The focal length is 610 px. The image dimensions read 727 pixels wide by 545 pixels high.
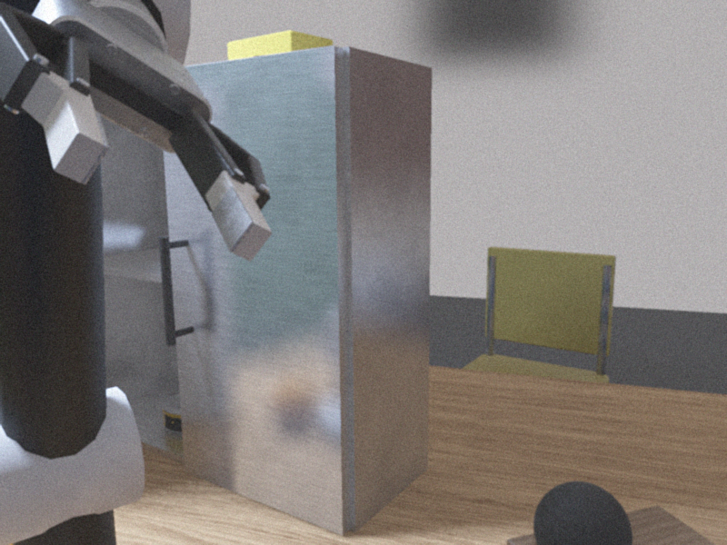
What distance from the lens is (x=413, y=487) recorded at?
0.715m

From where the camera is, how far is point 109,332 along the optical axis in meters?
0.911

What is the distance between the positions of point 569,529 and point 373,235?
0.393 meters

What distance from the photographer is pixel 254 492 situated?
2.242 ft

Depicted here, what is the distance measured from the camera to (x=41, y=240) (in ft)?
1.240

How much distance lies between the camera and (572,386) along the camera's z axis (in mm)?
1028

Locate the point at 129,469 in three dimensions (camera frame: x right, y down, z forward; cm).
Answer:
(-17.8, 15.0, 46.5)

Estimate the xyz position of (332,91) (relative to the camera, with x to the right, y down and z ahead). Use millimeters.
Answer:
(-28, -161, 543)

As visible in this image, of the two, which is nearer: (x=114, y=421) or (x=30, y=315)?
(x=30, y=315)

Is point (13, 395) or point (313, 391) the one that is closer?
point (13, 395)

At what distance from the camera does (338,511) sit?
61.7cm

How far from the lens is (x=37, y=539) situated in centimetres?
45.0

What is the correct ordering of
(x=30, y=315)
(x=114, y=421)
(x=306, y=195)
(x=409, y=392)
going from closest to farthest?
(x=30, y=315), (x=114, y=421), (x=306, y=195), (x=409, y=392)

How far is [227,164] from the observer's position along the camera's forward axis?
273 millimetres

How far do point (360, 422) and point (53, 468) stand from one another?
284 mm

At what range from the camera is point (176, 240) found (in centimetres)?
69.1

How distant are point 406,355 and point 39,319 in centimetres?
39.3

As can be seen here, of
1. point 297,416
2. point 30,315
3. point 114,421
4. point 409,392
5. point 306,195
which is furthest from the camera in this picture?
point 409,392

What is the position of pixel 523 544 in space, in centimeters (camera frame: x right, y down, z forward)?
(7.4, 12.6, 28.3)

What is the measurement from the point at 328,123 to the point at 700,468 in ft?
2.028

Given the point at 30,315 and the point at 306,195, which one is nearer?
the point at 30,315

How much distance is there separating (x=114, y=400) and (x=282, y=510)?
262mm

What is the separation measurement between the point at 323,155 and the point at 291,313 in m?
0.161
